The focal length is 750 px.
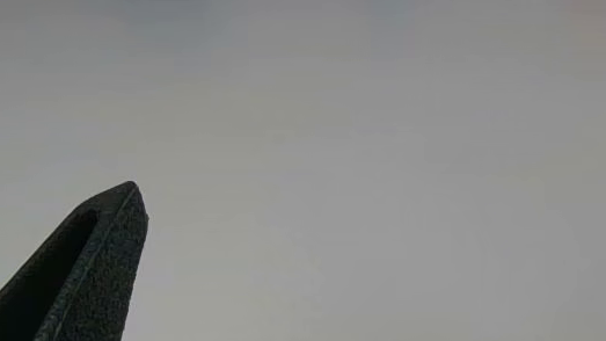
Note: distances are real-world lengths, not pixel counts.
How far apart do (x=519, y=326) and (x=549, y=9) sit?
274mm

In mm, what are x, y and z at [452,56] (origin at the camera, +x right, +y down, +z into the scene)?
(88, -66, 432)

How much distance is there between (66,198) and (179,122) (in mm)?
72

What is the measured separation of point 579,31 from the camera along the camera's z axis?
449mm

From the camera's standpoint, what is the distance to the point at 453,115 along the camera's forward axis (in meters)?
0.383

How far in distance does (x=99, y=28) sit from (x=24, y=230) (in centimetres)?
18.6

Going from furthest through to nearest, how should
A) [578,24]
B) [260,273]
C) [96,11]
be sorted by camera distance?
[96,11], [578,24], [260,273]

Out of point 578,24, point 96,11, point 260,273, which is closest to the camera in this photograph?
point 260,273

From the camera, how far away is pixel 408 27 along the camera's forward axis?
0.464m

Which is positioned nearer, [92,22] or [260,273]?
[260,273]

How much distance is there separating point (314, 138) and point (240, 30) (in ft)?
0.415

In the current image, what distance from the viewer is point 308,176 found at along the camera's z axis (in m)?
0.349

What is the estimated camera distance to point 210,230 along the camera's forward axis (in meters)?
0.325

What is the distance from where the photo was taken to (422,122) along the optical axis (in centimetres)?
38.1

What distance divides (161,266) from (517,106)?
201mm

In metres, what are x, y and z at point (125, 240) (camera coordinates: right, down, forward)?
(-0.026, 0.011, 0.114)

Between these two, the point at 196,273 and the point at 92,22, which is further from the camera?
the point at 92,22

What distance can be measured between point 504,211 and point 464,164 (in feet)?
0.122

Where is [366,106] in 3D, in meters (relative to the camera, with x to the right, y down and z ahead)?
(0.035, -0.033, 0.396)

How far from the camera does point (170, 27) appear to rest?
47.9 cm

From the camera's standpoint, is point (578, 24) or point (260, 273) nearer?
point (260, 273)

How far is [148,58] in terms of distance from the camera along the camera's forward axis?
1.475 ft

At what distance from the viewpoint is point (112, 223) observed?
0.359ft
